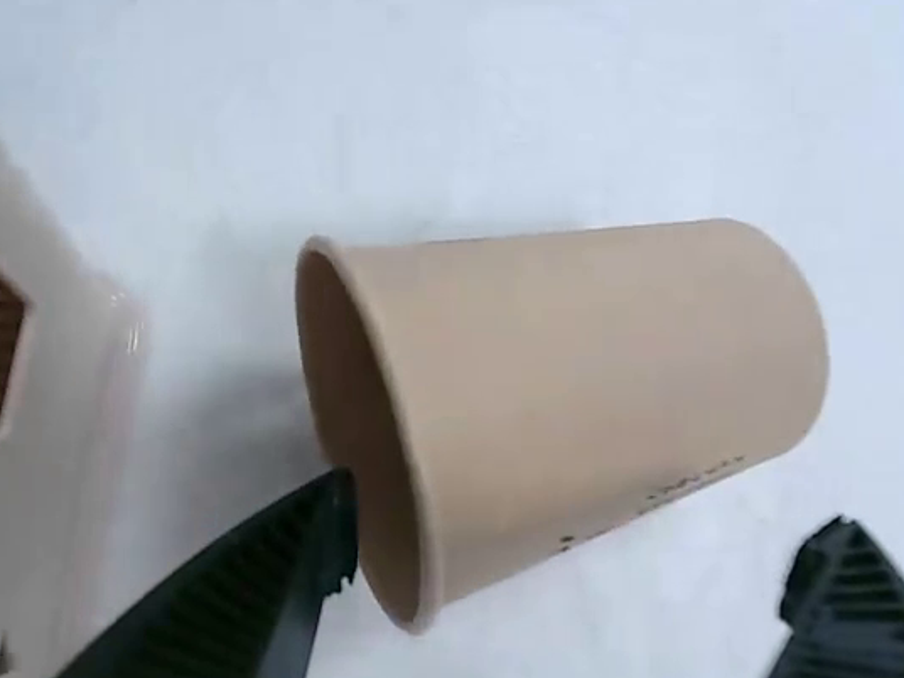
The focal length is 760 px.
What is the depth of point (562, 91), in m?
0.217
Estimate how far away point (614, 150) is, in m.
0.212
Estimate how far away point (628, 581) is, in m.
0.180
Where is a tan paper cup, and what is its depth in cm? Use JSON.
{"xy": [518, 392], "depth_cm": 11.6}
